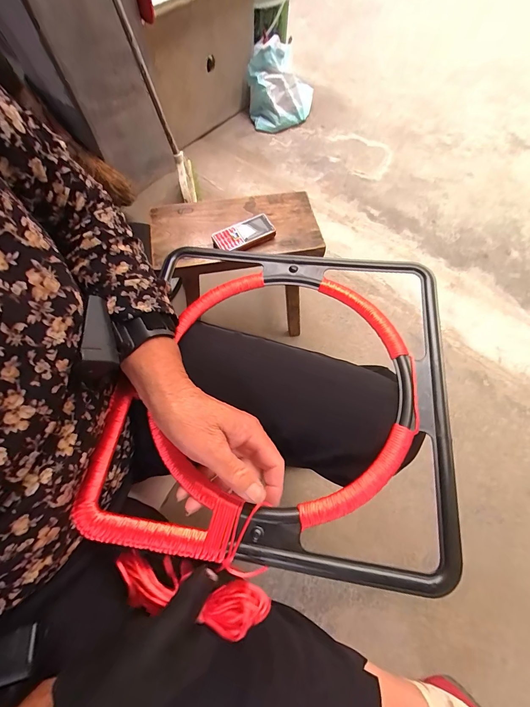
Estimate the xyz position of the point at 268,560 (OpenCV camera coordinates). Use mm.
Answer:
(3, 170, 257)

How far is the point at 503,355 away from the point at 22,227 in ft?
3.671

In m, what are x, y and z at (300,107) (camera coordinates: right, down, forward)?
(0.165, -1.146, 1.456)

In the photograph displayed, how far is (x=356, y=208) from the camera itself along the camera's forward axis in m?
1.255

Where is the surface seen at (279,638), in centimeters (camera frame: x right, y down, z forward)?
(1.9, 36.4, 39.9)

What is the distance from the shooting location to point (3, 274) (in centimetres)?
19.3

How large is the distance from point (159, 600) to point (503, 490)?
0.829 m

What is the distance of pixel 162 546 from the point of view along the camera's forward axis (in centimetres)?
26.4

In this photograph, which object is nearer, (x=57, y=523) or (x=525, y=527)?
(x=57, y=523)

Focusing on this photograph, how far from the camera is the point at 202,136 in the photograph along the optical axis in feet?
4.387

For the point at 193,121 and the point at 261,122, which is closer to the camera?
the point at 193,121

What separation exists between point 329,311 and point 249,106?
1.188 meters

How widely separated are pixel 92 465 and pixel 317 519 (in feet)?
0.682

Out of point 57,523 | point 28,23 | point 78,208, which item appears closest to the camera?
point 57,523

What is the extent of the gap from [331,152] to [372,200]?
13.30 inches

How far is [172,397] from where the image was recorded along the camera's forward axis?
267mm

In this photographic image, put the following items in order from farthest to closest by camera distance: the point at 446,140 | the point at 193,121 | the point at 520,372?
the point at 446,140 > the point at 193,121 > the point at 520,372

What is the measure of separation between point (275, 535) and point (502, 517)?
749 mm

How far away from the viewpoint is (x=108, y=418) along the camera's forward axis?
30.3 centimetres

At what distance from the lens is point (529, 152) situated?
1.320m

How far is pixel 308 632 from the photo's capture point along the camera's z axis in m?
0.464

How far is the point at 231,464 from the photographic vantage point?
25.8 centimetres

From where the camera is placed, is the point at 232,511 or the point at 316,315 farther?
the point at 316,315
